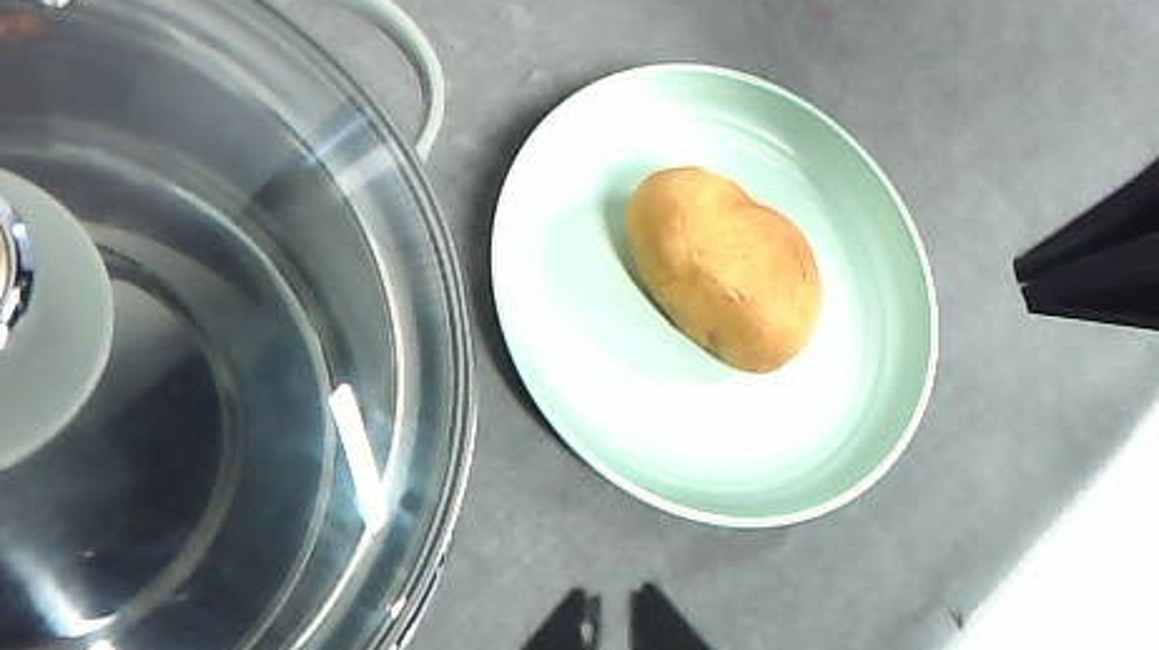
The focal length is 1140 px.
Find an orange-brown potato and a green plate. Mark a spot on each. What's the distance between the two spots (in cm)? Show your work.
Orange-brown potato: at (723, 267), depth ≈ 44.9 cm
Green plate: at (575, 362), depth ≈ 46.7 cm
Gap in the image plane ≈ 7.0 cm
Depth gap = 46.7 - 44.9 = 1.8 cm
Distance = √(gap in the image plane² + depth gap²) = √(7.0² + 1.8²) = 7.2 cm
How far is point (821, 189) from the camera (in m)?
0.54
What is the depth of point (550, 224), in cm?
48.0
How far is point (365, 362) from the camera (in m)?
0.35
